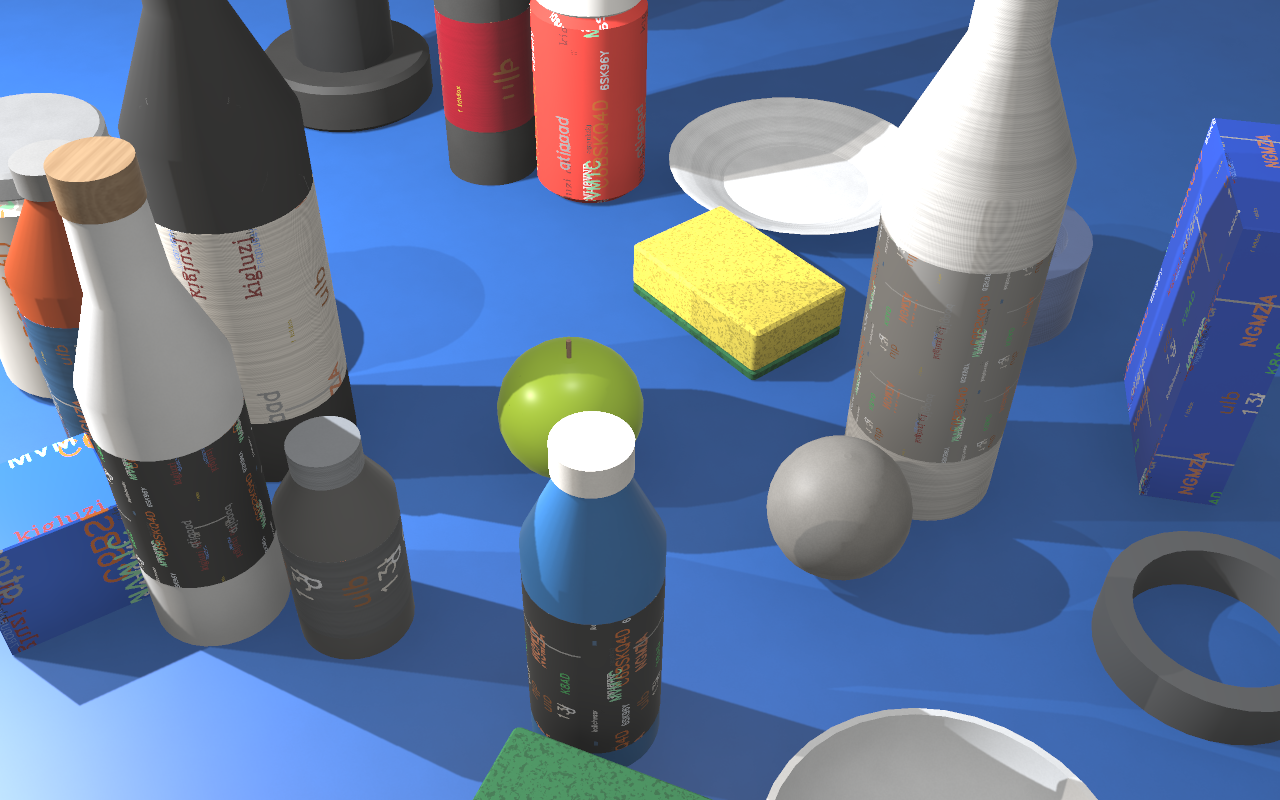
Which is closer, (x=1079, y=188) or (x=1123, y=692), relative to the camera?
(x=1123, y=692)

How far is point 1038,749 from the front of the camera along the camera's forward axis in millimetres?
495

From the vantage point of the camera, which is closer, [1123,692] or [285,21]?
[1123,692]

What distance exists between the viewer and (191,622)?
56.4 cm

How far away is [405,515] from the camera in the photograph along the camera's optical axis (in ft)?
2.08

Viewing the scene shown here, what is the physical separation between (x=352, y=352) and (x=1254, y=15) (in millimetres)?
809

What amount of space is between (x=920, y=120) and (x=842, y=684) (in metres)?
0.24

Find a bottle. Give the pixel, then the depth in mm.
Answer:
(342, 542), 521 mm

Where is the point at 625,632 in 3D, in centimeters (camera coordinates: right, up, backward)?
(-0.5, -8.5, -47.2)

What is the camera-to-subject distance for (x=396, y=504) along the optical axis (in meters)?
0.54

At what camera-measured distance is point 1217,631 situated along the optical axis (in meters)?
0.59

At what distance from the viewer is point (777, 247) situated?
752mm

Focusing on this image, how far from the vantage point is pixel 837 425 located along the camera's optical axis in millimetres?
688

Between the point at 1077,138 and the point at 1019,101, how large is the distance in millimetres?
451

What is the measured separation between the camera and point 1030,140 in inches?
19.99

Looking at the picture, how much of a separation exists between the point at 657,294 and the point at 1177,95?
47.6cm

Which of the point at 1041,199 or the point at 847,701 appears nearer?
the point at 1041,199

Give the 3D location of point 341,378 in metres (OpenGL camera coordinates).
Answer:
(-0.150, 0.011, -0.647)
